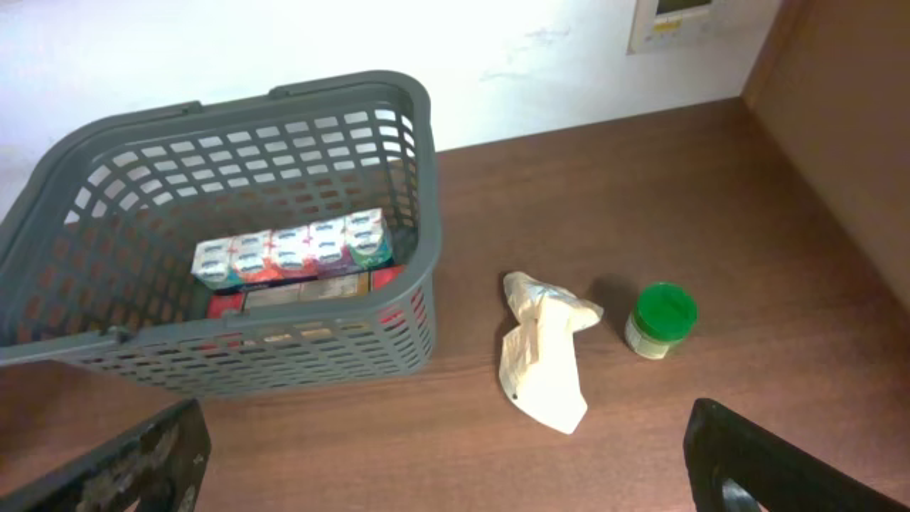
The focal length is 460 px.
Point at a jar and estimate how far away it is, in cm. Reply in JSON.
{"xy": [664, 313], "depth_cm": 52.3}
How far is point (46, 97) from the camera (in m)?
0.658
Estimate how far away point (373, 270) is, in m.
0.651
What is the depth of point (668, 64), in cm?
74.2
